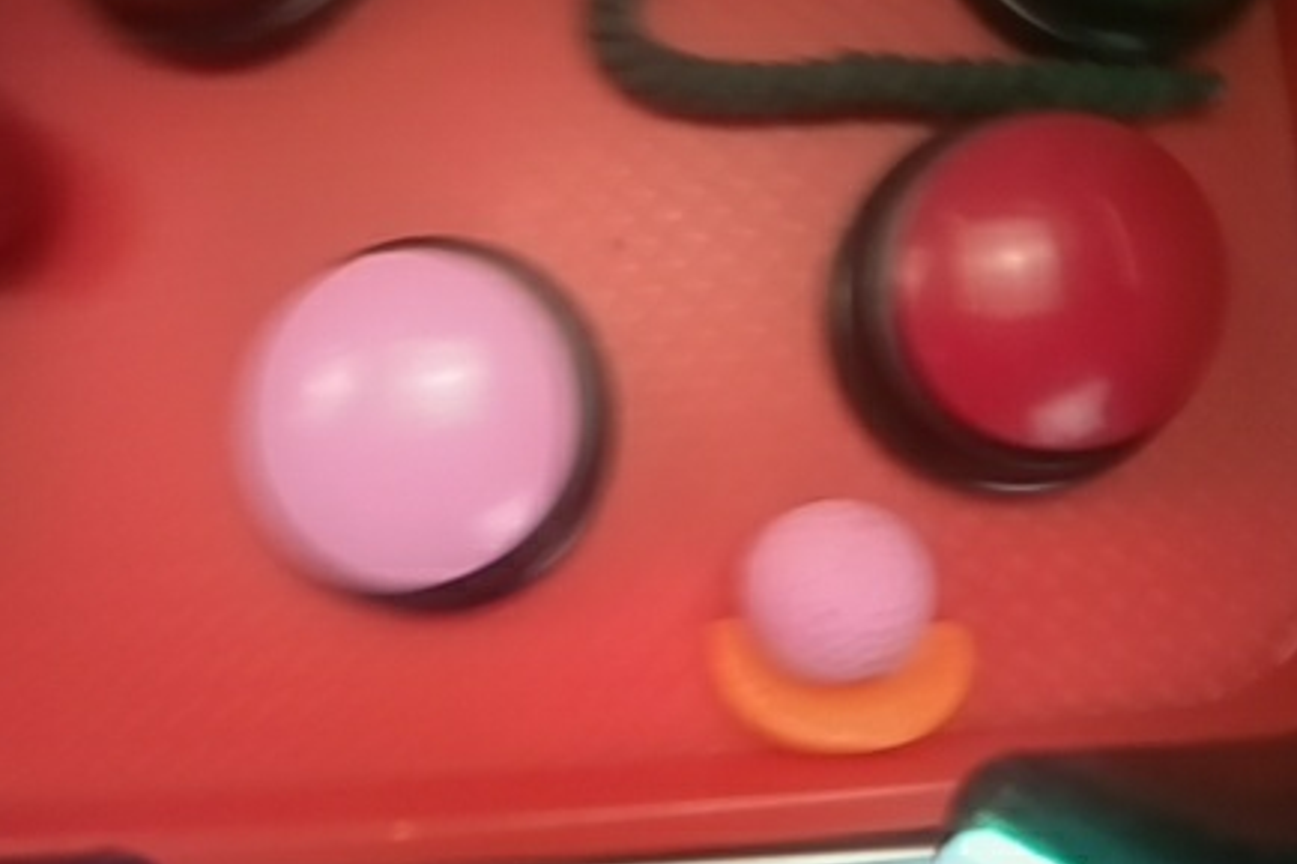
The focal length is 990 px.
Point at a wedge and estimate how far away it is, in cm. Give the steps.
Location: (841, 701)
Endpoints: (715, 686), (969, 690)
Size in the image = sqrt((969 - 715)^2 + (690 - 686)^2) = 254 px
Real size: about 5.8 cm
Depth = focal length * real size / size in the image = 990 * 5.8 / 254 = 22.6 cm
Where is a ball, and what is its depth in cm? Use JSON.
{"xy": [841, 593], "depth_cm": 20.0}
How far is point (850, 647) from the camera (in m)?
0.200
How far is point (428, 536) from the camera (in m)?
0.206
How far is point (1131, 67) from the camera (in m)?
0.225
